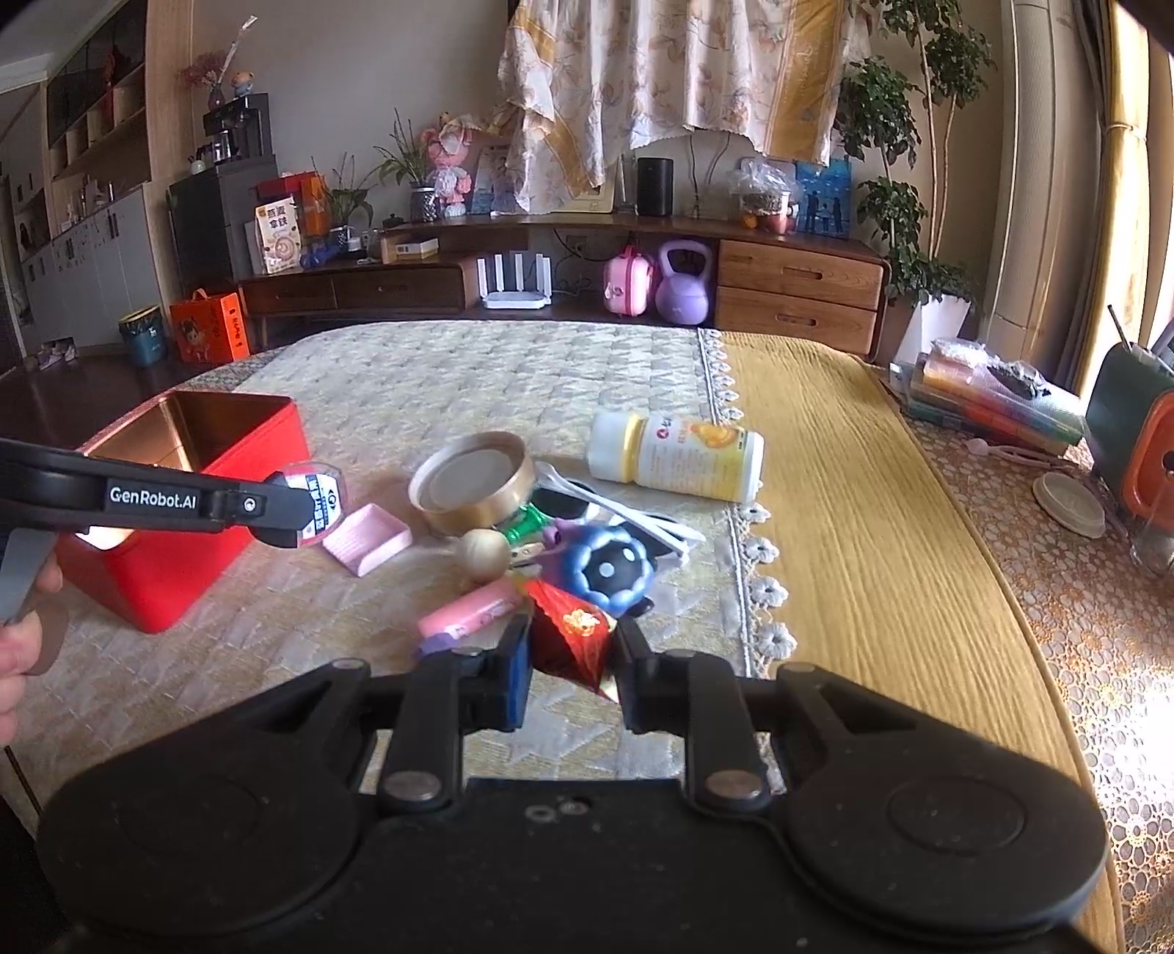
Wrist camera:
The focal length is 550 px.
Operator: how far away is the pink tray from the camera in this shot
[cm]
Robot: 31.5 cm or so.
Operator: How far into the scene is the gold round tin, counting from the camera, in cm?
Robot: About 31.2 cm from the camera.
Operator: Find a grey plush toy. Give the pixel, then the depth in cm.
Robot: No grey plush toy in view, so I can't say.
